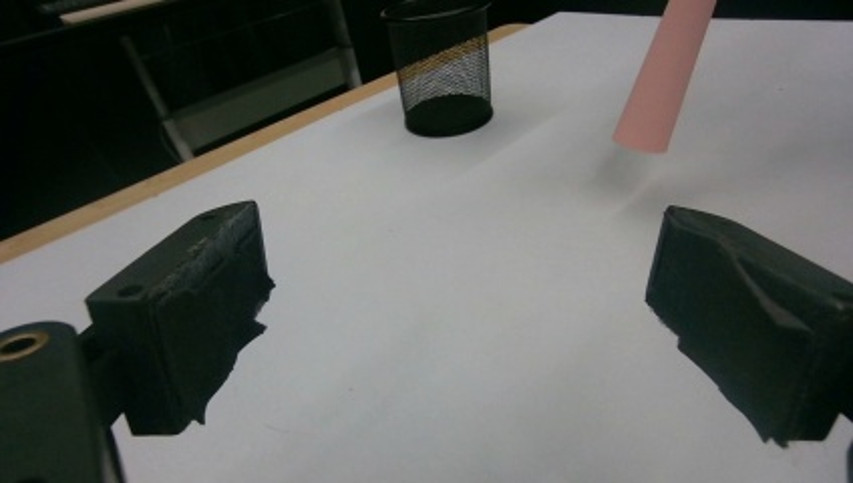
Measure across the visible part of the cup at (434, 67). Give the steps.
True size ≈ 7.7 cm
Edge pixels: (398, 68), (488, 67)
Apparent size = √((488 − 398)² + (68 − 67)²) = 90 px
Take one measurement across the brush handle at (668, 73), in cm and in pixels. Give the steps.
True size ≈ 2.4 cm
Edge pixels: (643, 64), (688, 80)
Apparent size = √((688 − 643)² + (80 − 64)²) = 48 px
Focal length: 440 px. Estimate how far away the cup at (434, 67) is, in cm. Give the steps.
Distance from the camera = focal length × true size ÷ apparent size = 440 × 7.7 ÷ 90 = 37.6 cm
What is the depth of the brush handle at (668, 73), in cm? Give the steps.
Distance from the camera = focal length × true size ÷ apparent size = 440 × 2.4 ÷ 48 = 22.0 cm
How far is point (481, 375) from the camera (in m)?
0.192
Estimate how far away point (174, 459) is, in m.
0.181
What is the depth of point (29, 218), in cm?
151.2
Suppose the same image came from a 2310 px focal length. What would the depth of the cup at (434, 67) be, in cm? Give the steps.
Distance from the camera = focal length × true size ÷ apparent size = 2310 × 7.7 ÷ 90 = 197.6 cm
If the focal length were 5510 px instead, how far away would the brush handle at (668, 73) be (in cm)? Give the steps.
Distance from the camera = focal length × true size ÷ apparent size = 5510 × 2.4 ÷ 48 = 275.5 cm
